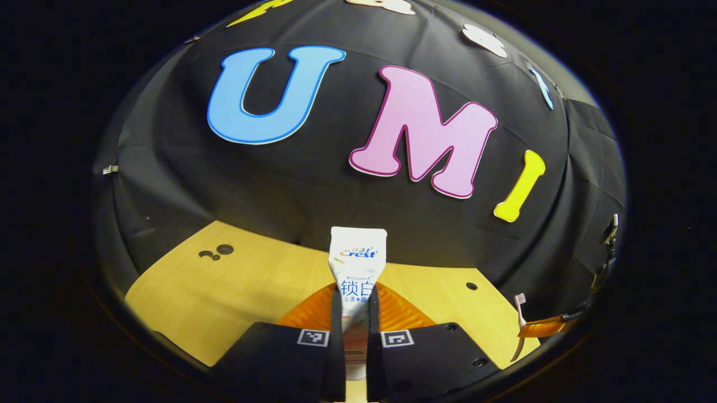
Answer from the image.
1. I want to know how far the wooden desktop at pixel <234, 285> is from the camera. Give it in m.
The wooden desktop at pixel <234, 285> sits about 0.297 m away.
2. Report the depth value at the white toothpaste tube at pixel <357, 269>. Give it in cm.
Around 12.4 cm.
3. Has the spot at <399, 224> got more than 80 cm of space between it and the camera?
No
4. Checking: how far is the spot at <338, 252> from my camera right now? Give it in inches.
5.2 in from the camera.
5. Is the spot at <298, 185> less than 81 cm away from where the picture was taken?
Yes
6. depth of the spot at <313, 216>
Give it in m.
It's 0.464 m away.
